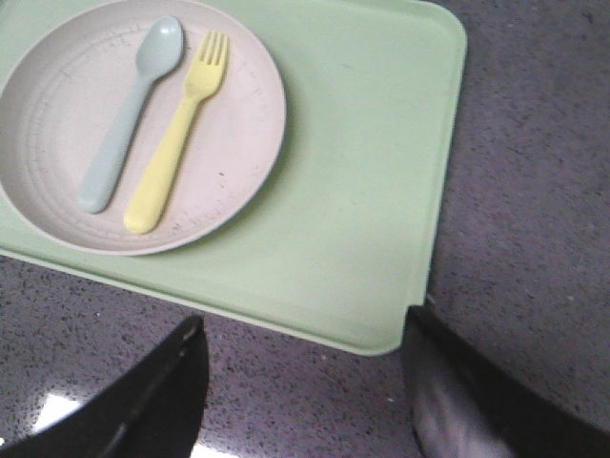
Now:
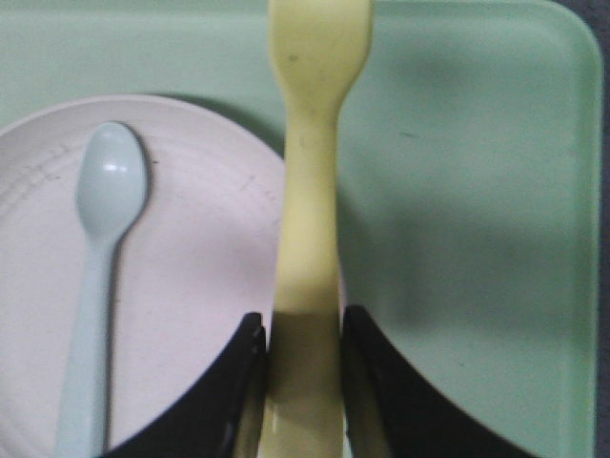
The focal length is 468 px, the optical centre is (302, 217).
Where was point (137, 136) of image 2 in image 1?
[182, 30]
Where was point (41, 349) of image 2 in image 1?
[85, 134]
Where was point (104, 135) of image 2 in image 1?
[165, 21]
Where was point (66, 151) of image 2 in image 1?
[138, 29]
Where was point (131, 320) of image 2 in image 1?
[147, 129]
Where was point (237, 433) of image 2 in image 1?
on the gripper
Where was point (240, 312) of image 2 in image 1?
[217, 140]
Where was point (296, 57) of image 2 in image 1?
out of view
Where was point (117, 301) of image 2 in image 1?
[142, 116]
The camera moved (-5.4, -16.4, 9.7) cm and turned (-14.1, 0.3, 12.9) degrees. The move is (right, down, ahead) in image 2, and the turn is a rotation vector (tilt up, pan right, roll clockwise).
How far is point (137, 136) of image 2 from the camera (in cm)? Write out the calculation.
In image 1: (182, 30)
Lens distortion: small
Corrected for the turn = (182, 30) rotated by (14.1, -0.3, -12.9) degrees = (105, -82)
Disparity in y = -82 - 136 = -218 px
Pixels from centre = -82 - 217 = -299 px
Depth = (focal length * move down - pixels from centre * move ahead) / disparity = (468 * (-16.4) - (-299) * 9.7) / (-218) = (-7675.2 - (-2900.3)) / (-218) = -4774.9 / (-218) = 21.9 cm
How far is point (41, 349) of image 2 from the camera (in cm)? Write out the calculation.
In image 1: (85, 134)
Lens distortion: small
Corrected for the turn = (85, 134) rotated by (14.1, -0.3, -12.9) degrees = (41, 64)
Disparity in y = 64 - 349 = -285 px
Pixels from centre = 64 - 217 = -153 px
Depth = (focal length * move down - pixels from centre * move ahead) / disparity = (468 * (-16.4) - (-153) * 9.7) / (-285) = (-7675.2 - (-1484.1)) / (-285) = -6191.1 / (-285) = 21.7 cm
